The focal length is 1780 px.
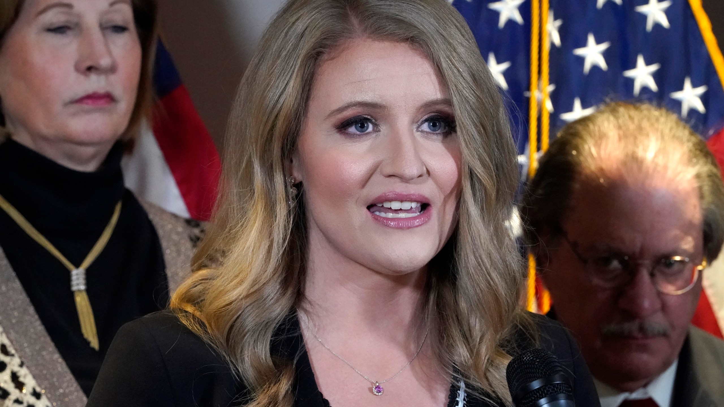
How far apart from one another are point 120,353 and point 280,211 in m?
0.43

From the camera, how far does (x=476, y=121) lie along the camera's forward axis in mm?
3217

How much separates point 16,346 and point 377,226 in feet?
4.91

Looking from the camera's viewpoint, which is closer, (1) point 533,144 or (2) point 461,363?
(2) point 461,363

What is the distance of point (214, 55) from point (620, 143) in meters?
1.78

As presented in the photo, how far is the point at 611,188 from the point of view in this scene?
13.1 ft

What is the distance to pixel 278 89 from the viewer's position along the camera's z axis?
321cm

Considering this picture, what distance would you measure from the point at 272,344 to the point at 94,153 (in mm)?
1735

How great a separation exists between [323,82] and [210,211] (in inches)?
94.5

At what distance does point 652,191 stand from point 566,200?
0.24 meters

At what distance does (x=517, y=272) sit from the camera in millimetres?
3547

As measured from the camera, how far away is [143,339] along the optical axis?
305 centimetres

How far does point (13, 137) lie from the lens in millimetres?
4625

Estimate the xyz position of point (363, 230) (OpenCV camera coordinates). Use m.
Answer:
(0.00, 0.05, 3.08)

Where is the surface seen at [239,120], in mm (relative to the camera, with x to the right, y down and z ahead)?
(-233, -159, 3396)

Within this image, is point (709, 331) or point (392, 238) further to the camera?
point (709, 331)

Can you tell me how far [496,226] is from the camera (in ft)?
11.4

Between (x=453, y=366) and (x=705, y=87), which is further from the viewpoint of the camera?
(x=705, y=87)

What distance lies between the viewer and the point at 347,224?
3.11 m

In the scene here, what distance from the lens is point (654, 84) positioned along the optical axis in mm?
4195

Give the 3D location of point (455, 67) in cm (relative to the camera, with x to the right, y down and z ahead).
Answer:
(17, -24, 317)

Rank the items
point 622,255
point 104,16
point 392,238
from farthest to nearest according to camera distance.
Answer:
point 104,16, point 622,255, point 392,238

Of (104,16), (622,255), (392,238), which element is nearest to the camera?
(392,238)
